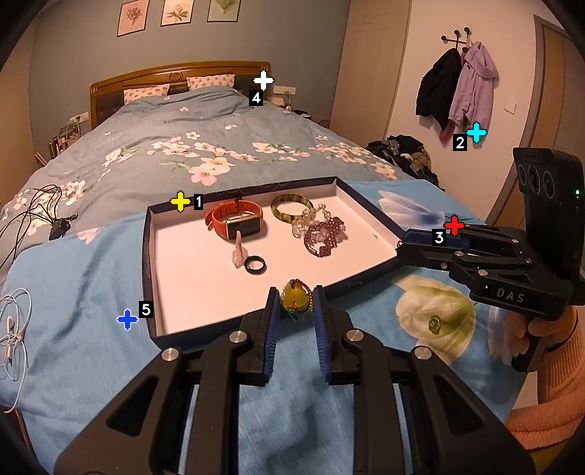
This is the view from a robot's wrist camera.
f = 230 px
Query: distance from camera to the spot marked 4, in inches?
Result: 72
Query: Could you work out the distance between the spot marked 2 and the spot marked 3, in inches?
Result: 49
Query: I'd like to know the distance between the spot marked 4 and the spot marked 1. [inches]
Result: 85
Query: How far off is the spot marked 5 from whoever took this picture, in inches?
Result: 6
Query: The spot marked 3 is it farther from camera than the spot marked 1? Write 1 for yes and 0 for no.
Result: 1
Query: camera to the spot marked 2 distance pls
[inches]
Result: 39
